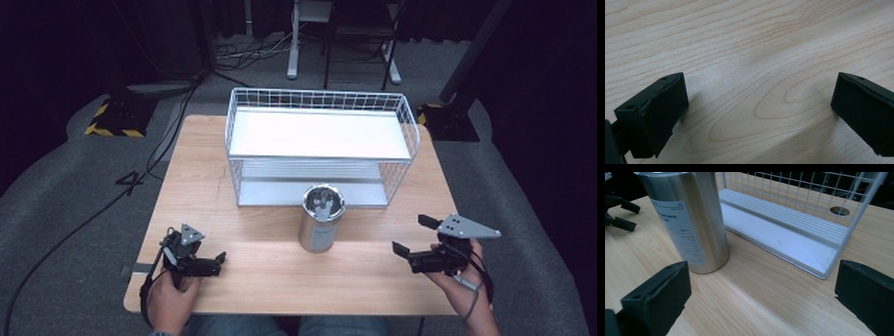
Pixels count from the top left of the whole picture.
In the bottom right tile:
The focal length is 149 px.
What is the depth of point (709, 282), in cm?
25.1
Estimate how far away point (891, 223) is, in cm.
34.9
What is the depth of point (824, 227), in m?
0.322
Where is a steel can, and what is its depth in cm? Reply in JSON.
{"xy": [691, 220], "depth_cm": 18.9}
